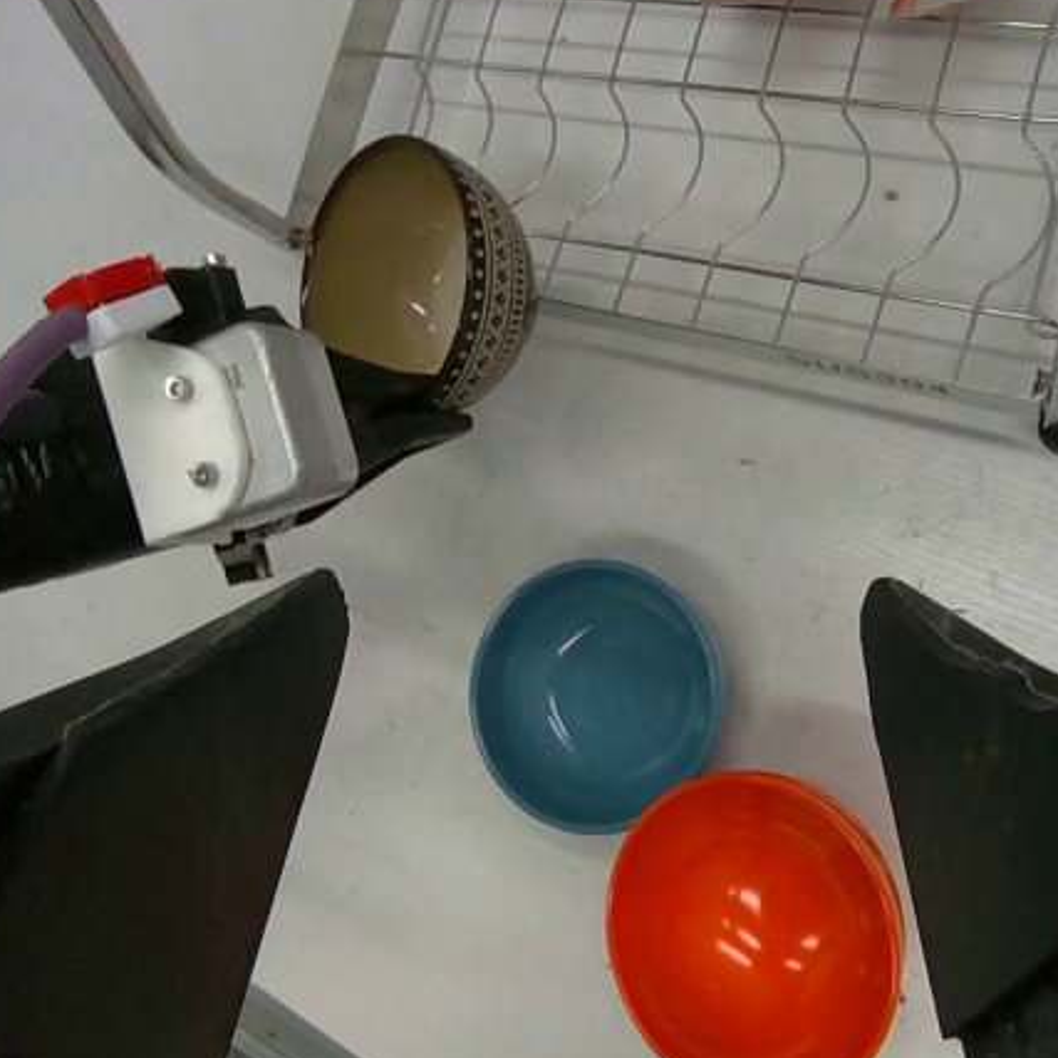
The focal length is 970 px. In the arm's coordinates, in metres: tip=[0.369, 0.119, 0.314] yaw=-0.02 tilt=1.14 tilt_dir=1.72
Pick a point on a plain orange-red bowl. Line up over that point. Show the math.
Plain orange-red bowl: at (754, 900)
Going straight down, the gripper lands at: (868, 671)
Error right in the image ≈ -0.039 m
Error up in the image ≈ -0.088 m
Image right, in the arm's axes = (cos(yaw), sin(yaw)) = (cos(-0.02), sin(-0.02)) = (1.000, -0.020)
Image up, in the arm's axes = (-sin(yaw), cos(yaw)) = (0.020, 1.000)
Move = error right * image right + error up * image up = -0.039 * (1.000, -0.020) + (-0.088) * (0.020, 1.000) = (-0.041, -0.087) m
Goal = tip + move = (0.369, 0.119) + (-0.041, -0.087) = (0.328, 0.032) m
Length of the move = sqrt((-0.041)^2 + (-0.087)^2) = 0.096 m
Lined up before the move (within 0.02 m)? 0.096 >= 0.02, so no
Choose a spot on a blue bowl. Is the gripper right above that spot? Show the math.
Blue bowl: at (595, 675)
Going straight down, the gripper lands at: (868, 671)
Error right in the image ≈ -0.127 m
Error up in the image ≈ -0.001 m
Image right, in the arm's axes = (cos(yaw), sin(yaw)) = (cos(-0.02), sin(-0.02)) = (1.000, -0.020)
Image up, in the arm's axes = (-sin(yaw), cos(yaw)) = (0.020, 1.000)
Move = error right * image right + error up * image up = -0.127 * (1.000, -0.020) + (-0.001) * (0.020, 1.000) = (-0.127, 0.002) m
Goal = tip + move = (0.369, 0.119) + (-0.127, 0.002) = (0.242, 0.121) m
Length of the move = sqrt((-0.127)^2 + 0.002^2) = 0.127 m
Lined up (within 0.02 m)? 0.127 >= 0.02, so no
